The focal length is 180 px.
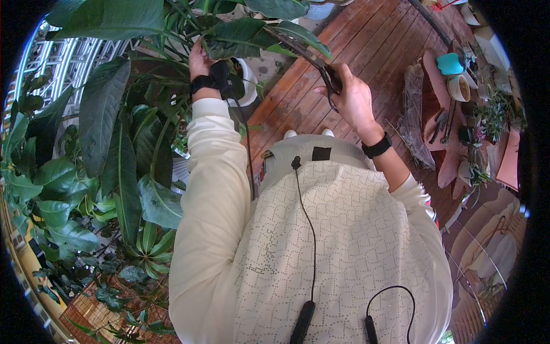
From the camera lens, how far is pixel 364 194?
0.259 metres

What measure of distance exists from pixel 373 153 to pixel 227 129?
271 millimetres

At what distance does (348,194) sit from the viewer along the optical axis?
25.5 cm

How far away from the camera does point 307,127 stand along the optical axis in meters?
1.241

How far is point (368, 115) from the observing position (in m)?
0.261

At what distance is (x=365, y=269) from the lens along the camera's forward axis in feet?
0.512

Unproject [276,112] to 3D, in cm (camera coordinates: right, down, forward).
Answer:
(9.8, -44.3, 125.3)

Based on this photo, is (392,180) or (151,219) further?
(151,219)

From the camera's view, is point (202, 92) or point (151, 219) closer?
point (202, 92)

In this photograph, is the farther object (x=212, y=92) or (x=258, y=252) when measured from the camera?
(x=212, y=92)

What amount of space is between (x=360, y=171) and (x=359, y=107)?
0.109 metres

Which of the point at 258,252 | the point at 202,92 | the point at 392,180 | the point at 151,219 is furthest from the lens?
the point at 151,219

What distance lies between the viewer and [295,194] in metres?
0.258

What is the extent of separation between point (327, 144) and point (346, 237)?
21.2cm

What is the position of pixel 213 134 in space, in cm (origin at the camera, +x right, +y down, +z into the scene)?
(-8.6, -6.5, 28.9)

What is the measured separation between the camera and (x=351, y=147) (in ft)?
1.138

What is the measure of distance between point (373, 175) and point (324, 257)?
176 mm

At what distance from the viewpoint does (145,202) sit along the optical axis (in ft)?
1.068

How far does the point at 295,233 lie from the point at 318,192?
0.076 metres

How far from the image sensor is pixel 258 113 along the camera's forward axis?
4.211 ft

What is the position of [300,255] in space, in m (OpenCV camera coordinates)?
(0.042, 0.095, 0.181)

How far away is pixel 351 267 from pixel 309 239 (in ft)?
0.210

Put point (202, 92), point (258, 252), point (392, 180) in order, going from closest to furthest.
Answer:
point (258, 252) → point (392, 180) → point (202, 92)
